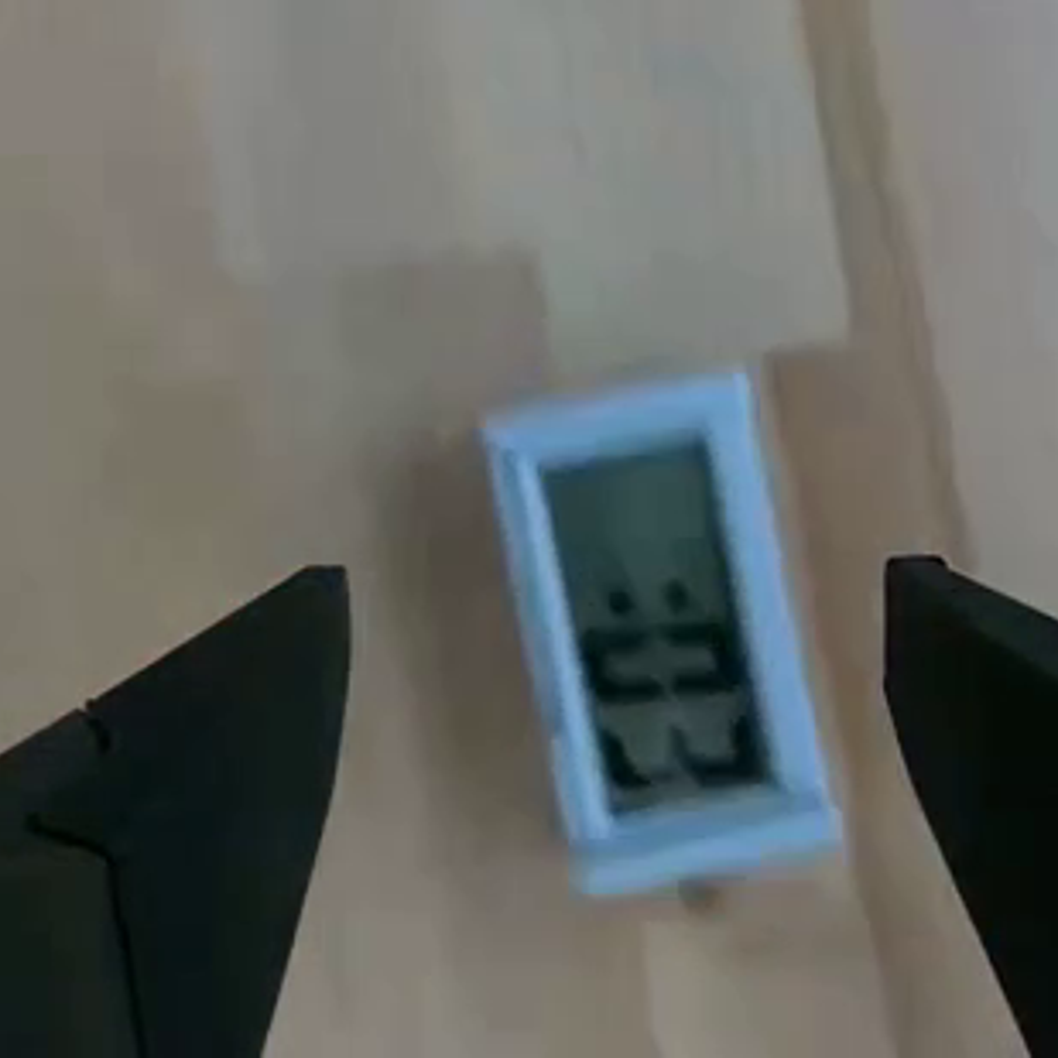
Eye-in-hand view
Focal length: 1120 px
* **the small display at (645,563) measured length (meters):** 0.05
* **the small grey-framed clock at (628,470)_width (meters):** 0.04
* **approx. length of the small grey-framed clock at (628,470) (meters):** 0.07
